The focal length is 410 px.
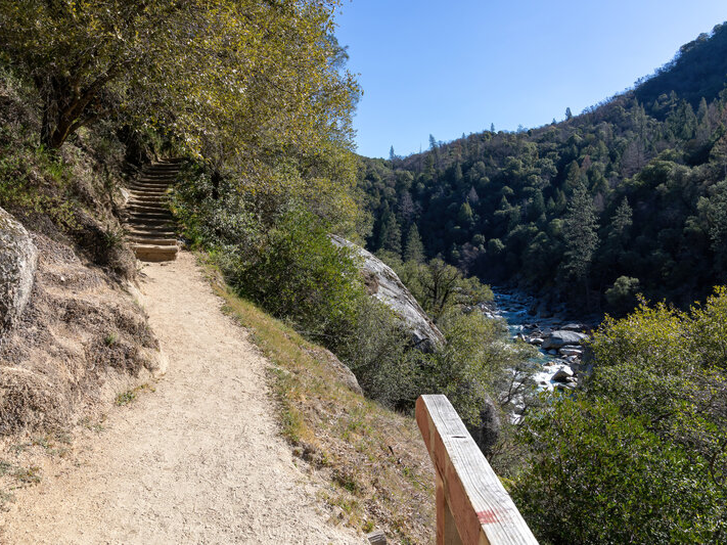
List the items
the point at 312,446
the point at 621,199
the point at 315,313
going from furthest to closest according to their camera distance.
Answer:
the point at 621,199 > the point at 315,313 > the point at 312,446

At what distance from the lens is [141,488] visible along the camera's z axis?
4.04 metres

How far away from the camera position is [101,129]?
14744mm

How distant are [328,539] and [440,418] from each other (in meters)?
3.32

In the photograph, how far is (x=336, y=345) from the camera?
13.4 meters

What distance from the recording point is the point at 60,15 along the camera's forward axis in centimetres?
686

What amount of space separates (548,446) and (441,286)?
94.8 ft

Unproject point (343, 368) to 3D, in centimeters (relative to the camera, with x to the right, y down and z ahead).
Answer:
(-55, 254, 1071)

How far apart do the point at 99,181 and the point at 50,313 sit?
9875 millimetres

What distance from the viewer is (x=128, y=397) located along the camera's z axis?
209 inches

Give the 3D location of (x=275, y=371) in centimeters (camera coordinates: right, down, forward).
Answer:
(-165, 185, 755)

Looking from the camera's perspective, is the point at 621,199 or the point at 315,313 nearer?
the point at 315,313

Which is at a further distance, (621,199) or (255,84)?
(621,199)

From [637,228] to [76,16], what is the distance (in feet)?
232

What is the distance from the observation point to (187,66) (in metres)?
6.80

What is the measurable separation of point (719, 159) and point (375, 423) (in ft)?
229

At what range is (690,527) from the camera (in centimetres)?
601

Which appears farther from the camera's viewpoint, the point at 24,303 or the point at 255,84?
the point at 255,84

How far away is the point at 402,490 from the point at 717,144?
74993mm

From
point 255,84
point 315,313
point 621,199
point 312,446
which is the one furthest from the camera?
point 621,199

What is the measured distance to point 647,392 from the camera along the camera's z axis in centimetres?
971

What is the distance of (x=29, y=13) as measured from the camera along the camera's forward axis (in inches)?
257

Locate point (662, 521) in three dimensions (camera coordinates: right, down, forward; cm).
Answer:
(449, 376, 623)
